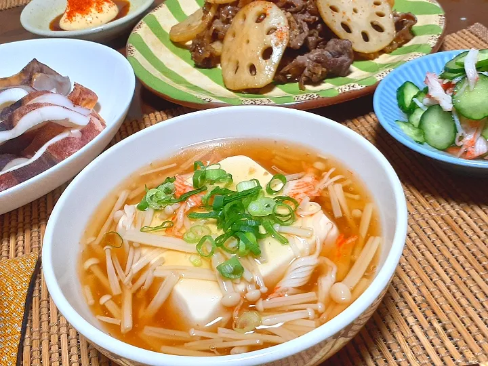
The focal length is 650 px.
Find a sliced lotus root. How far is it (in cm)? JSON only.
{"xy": [192, 25], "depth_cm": 43.8}
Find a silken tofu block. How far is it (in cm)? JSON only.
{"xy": [209, 293], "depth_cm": 24.7}
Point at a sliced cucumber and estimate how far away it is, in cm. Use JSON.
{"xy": [438, 127], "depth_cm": 31.3}
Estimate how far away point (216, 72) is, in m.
0.407
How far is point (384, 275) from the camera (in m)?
0.218
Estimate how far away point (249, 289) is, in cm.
25.0
